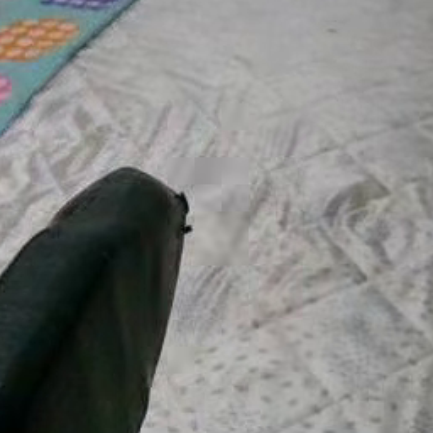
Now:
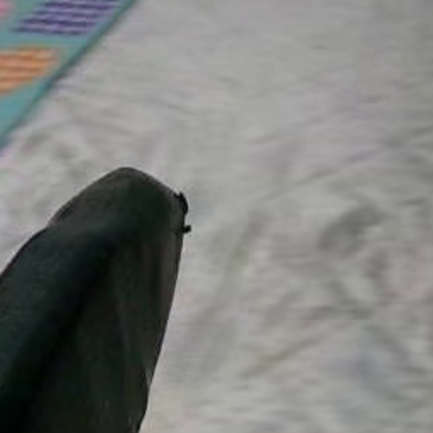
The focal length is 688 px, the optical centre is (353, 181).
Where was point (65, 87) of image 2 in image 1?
[86, 57]
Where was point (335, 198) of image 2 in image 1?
[341, 172]
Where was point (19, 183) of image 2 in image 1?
[39, 144]
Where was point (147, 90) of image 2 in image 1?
[165, 64]
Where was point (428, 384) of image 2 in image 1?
[421, 344]
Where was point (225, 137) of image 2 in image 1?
[238, 111]
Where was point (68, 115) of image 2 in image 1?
[88, 84]
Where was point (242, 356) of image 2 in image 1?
[245, 310]
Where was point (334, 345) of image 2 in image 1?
[333, 305]
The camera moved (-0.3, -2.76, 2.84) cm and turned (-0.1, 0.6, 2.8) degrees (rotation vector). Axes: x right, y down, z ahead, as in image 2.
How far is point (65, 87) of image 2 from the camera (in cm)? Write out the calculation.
Match in image 1: (86, 57)
Lens distortion: small
Without the rotation = (86, 57) rotated by (0.1, -0.6, -2.8) degrees = (72, 69)
Disparity in y = 69 - 87 = -18 px
Pixels from centre = 69 - 181 = -112 px
Depth = (focal length × move down - pixels from centre × move ahead) / disparity = (688 × (-2.76) - (-112) × 2.84) / (-18) = (-1898.88 - (-318.08)) / (-18) = -1580.8 / (-18) = 87.8 cm
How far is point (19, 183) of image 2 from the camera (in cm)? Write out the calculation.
Match in image 1: (39, 144)
Lens distortion: small
Without the rotation = (39, 144) rotated by (0.1, -0.6, -2.8) degrees = (29, 158)
Disparity in y = 158 - 183 = -25 px
Pixels from centre = 158 - 181 = -23 px
Depth = (focal length × move down - pixels from centre × move ahead) / disparity = (688 × (-2.76) - (-23) × 2.84) / (-25) = (-1898.88 - (-65.32)) / (-25) = -1833.56 / (-25) = 73.3 cm
